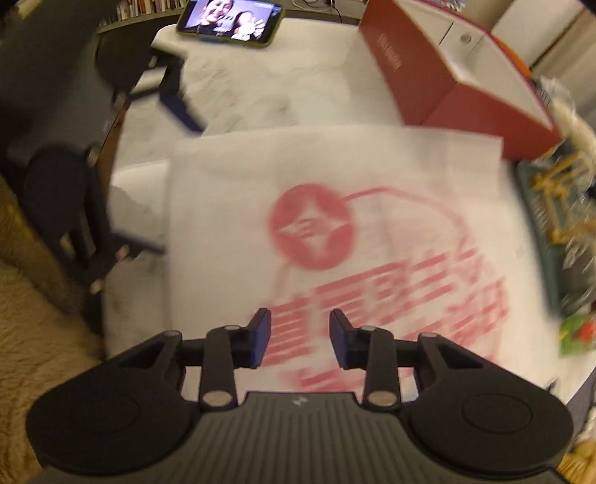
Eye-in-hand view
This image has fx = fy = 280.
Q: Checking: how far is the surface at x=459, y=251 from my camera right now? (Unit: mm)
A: Roughly 256 mm.
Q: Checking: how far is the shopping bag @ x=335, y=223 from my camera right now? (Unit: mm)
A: Roughly 234 mm.
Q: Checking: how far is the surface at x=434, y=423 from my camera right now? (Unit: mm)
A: Roughly 46 mm.
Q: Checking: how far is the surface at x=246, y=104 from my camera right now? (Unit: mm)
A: Roughly 252 mm.
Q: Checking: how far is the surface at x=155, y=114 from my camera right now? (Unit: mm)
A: Roughly 231 mm.
